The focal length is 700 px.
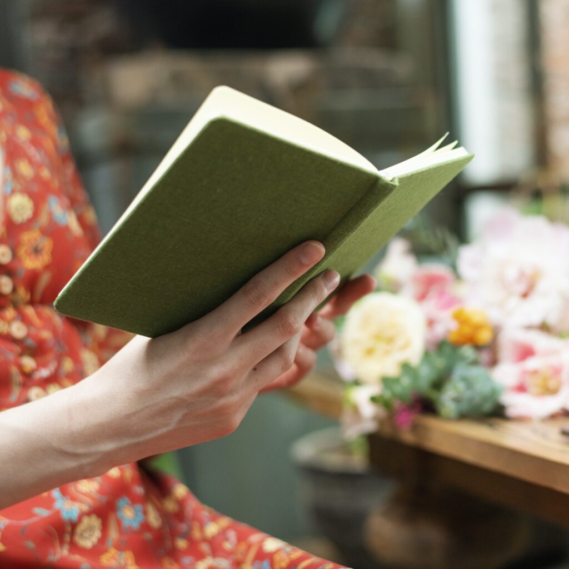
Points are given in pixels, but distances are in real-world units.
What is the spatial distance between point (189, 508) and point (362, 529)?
113 cm

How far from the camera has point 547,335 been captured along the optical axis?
0.88 metres

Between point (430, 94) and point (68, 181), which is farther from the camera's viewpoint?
point (430, 94)

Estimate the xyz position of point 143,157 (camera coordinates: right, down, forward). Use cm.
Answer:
(-41, -37, 206)

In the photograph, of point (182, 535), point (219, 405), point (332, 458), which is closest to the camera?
point (219, 405)

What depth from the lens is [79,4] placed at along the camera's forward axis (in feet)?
8.43

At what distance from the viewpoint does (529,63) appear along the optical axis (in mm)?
2299

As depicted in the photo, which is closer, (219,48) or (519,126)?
(219,48)

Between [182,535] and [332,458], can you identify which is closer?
[182,535]

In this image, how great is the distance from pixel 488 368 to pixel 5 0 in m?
1.32

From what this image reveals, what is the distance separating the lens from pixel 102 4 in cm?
258

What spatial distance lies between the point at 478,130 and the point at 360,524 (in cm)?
143

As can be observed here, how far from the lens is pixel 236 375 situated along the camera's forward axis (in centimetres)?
53

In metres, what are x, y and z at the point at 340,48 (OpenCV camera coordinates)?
(0.21, -0.89, 2.63)

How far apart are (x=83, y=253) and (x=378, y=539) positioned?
0.72 metres

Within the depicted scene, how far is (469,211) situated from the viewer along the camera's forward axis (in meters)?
2.45

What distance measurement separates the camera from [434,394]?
3.02 ft

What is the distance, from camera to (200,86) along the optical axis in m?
2.15

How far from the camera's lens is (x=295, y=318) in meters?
0.54

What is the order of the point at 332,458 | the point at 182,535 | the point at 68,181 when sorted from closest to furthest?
the point at 182,535 → the point at 68,181 → the point at 332,458

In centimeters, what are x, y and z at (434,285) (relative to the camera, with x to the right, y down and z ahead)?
(23, 0, 107)

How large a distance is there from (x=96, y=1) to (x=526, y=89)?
5.13ft

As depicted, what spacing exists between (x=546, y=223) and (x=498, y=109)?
1613mm
